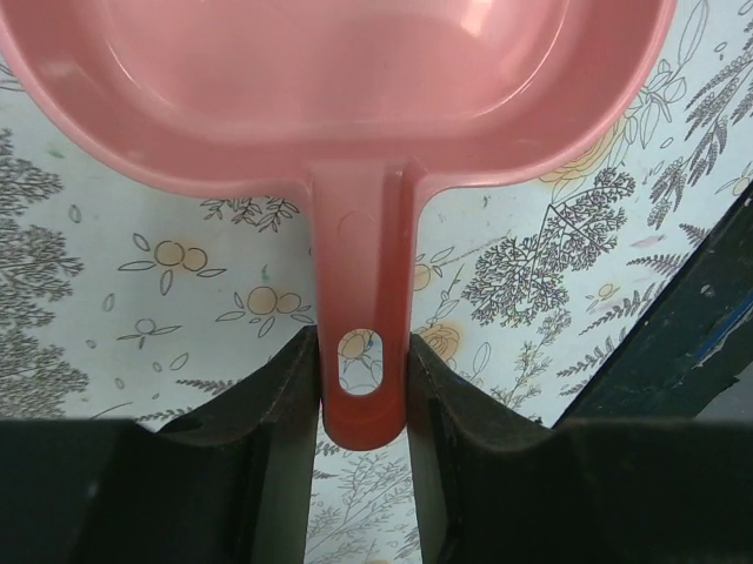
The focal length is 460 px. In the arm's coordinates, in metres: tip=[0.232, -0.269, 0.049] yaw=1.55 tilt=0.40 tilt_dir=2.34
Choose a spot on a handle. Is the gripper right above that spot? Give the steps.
Handle: at (361, 200)
Where the gripper would land: (363, 341)
Error right in the image ≈ -0.003 m
Error up in the image ≈ 0.054 m
Image right, in the arm's axes = (cos(yaw), sin(yaw)) = (cos(1.55), sin(1.55)) = (0.021, 1.000)
Image up, in the arm's axes = (-sin(yaw), cos(yaw)) = (-1.000, 0.021)
Move = error right * image right + error up * image up = -0.003 * (0.021, 1.000) + 0.054 * (-1.000, 0.021) = (-0.054, -0.002) m
Target = tip + move = (0.232, -0.269) + (-0.054, -0.002) = (0.178, -0.271) m
Distance to move = sqrt((-0.054)^2 + (-0.002)^2) = 0.054 m
Lined up (within 0.02 m)? 0.054 >= 0.02, so no
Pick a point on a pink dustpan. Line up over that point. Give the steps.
Pink dustpan: at (351, 108)
Where the gripper would land: (363, 341)
Error right in the image ≈ 0.002 m
Error up in the image ≈ 0.069 m
Image right, in the arm's axes = (cos(yaw), sin(yaw)) = (cos(1.55), sin(1.55)) = (0.021, 1.000)
Image up, in the arm's axes = (-sin(yaw), cos(yaw)) = (-1.000, 0.021)
Move = error right * image right + error up * image up = 0.002 * (0.021, 1.000) + 0.069 * (-1.000, 0.021) = (-0.069, 0.003) m
Target = tip + move = (0.232, -0.269) + (-0.069, 0.003) = (0.163, -0.266) m
Distance to move = sqrt((-0.069)^2 + 0.003^2) = 0.069 m
Lined up before the move (within 0.02 m)? 0.069 >= 0.02, so no
